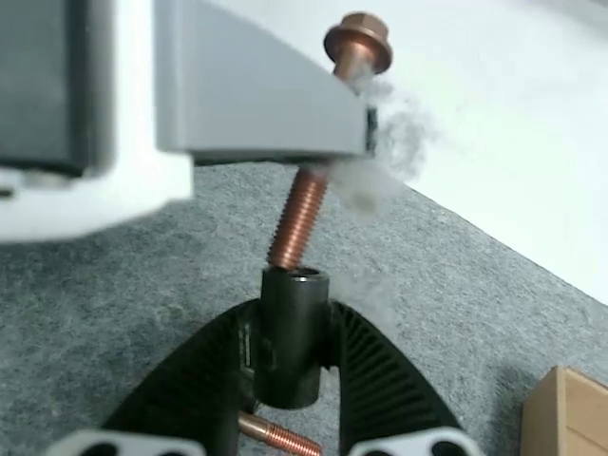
how about the spot at <312, 429>, is it farther than 20 inches from the camera Answer: no
Give the depth of the black tubular sleeve seen at <289, 351> relative to the camera. A rough figure will do. Spell it out. Answer: four inches
Tell me how far into the scene the spot at <427, 237> sits, measured from the camera. A rough figure will do. Spell it out. Answer: sixteen inches
From where this photo was taken, how far away is the spot at <320, 166>? A rough figure will do. Spell it out. Answer: four inches
What's the camera's distance to the spot at <288, 100>? A rough figure will do. Spell it out. Answer: three inches
